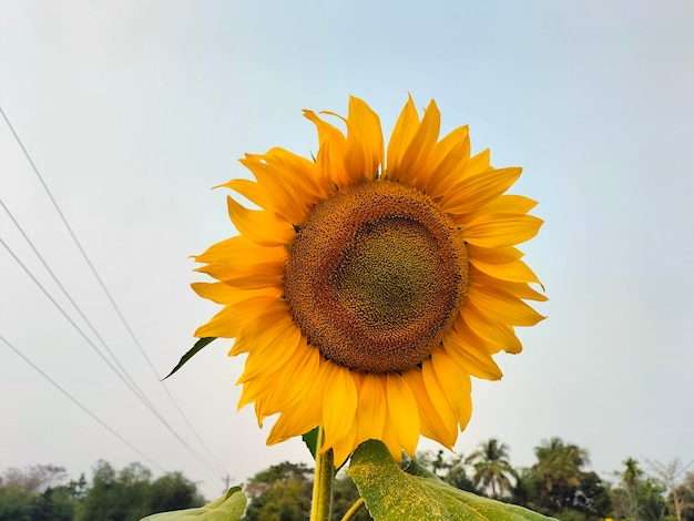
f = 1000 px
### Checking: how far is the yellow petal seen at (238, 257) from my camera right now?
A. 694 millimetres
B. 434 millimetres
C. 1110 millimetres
A. 694 millimetres

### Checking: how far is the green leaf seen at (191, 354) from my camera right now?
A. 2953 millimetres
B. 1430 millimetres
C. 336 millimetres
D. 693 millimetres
D. 693 millimetres

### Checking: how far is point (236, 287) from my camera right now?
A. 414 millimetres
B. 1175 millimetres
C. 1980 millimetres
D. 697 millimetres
D. 697 millimetres

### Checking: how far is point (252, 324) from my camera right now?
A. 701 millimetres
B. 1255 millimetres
A. 701 millimetres

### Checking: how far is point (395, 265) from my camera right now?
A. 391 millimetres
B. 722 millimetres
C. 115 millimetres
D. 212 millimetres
B. 722 millimetres

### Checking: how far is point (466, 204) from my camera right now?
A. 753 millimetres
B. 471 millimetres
A. 753 millimetres

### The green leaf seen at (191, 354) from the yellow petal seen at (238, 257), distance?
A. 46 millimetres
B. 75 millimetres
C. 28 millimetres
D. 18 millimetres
B. 75 millimetres

